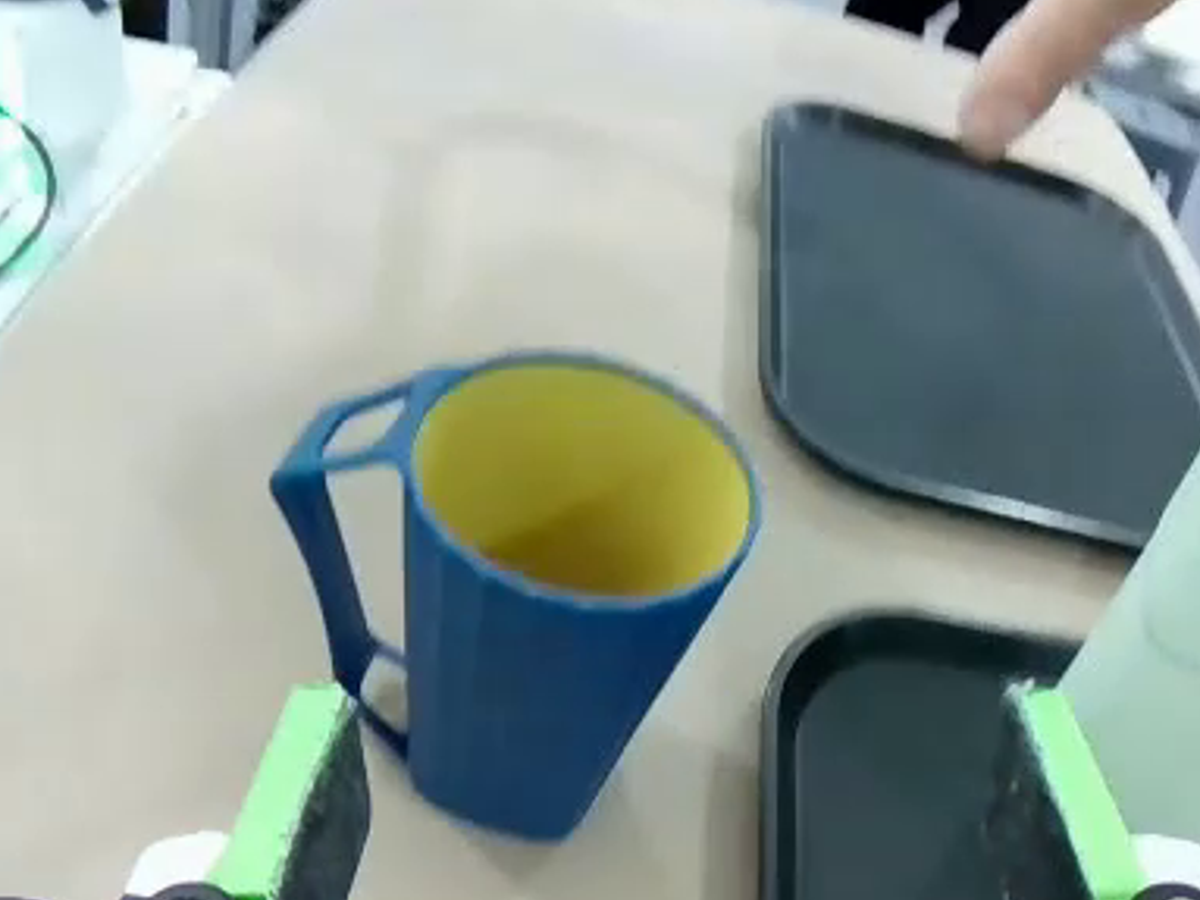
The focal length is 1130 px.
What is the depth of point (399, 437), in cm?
23.7
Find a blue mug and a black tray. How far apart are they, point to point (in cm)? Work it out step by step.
Blue mug: at (581, 503), depth ≈ 29.2 cm
Black tray: at (982, 337), depth ≈ 54.8 cm
Offset in the image plane ≈ 18.6 cm
Depth offset = 54.8 - 29.2 = 25.6 cm
Total distance = sqrt(offset in the image plane^2 + depth offset^2) = sqrt(18.6^2 + 25.6^2) = 31.6 cm
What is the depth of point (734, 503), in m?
0.256
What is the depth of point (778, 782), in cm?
32.1
